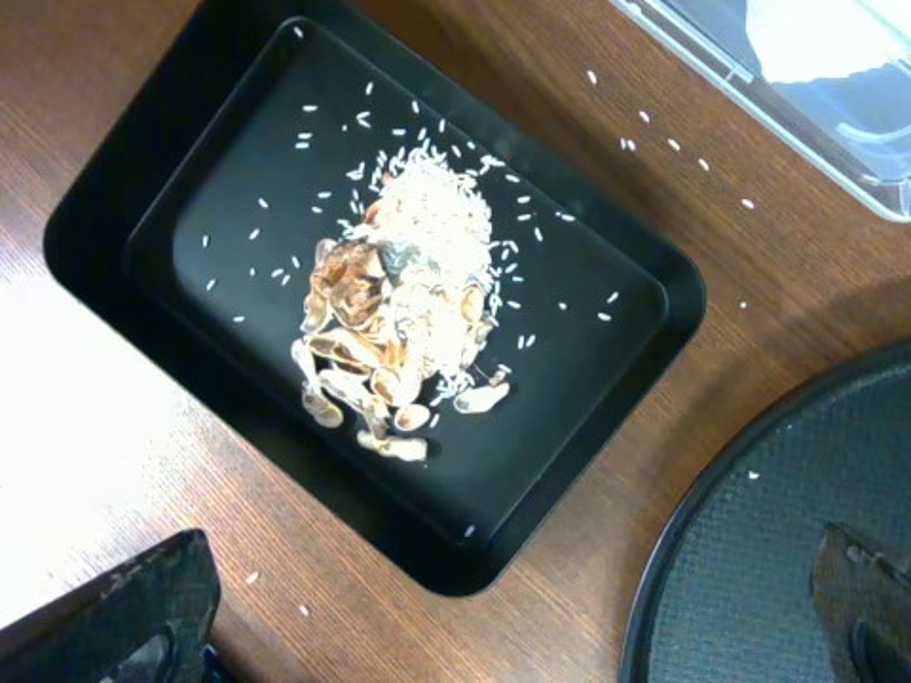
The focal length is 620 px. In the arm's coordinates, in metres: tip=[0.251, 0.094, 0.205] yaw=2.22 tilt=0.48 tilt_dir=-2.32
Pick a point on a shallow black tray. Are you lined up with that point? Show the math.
Shallow black tray: pixel (141, 247)
Going straight down, the gripper lands at: (556, 417)
Gap right in the image ~ -0.223 m
Gap up in the image ~ 0.087 m
Image right, in the arm's axes = (cos(yaw), sin(yaw)) = (cos(2.22), sin(2.22)) = (-0.605, 0.797)
Image up, in the arm's axes = (-sin(yaw), cos(yaw)) = (-0.797, -0.605)
Move = gap right * image right + gap up * image up = -0.223 * (-0.605, 0.797) + 0.087 * (-0.797, -0.605) = (0.066, -0.230) m
Target = tip + move = (0.251, 0.094) + (0.066, -0.230) = (0.317, -0.136) m
Distance to move = sqrt(0.066**2 + (-0.230)**2) = 0.239 m
Lined up (within 0.02 m)? 0.239 >= 0.02, so no
